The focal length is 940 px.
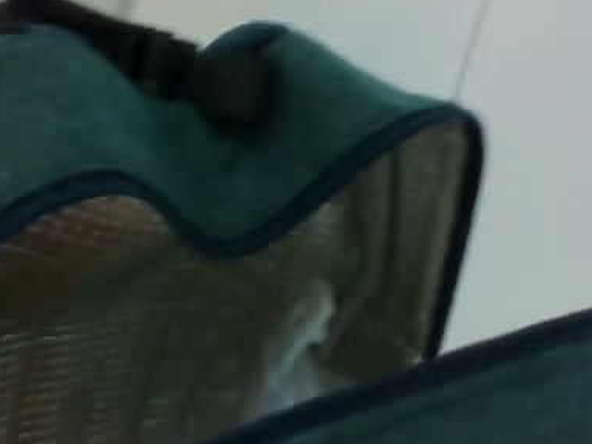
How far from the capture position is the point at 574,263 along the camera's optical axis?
0.563 meters

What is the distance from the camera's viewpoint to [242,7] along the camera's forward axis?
0.963m

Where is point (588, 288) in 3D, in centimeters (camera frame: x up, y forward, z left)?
(-3.9, 55.2, -17.1)

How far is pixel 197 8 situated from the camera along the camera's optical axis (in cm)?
105.5

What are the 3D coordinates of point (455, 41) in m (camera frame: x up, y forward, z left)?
(0.128, 0.682, -0.113)

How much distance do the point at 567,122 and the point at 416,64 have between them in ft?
0.529

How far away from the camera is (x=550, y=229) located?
582 millimetres

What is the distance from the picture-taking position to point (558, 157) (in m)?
0.587

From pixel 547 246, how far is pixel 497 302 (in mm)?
51

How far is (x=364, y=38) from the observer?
2.543ft

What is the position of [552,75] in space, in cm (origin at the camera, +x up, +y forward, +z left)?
(9.2, 60.2, -16.1)

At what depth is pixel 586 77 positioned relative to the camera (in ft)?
1.900

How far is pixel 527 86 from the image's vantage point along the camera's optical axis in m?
0.617

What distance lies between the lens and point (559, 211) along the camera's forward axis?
1.898 ft
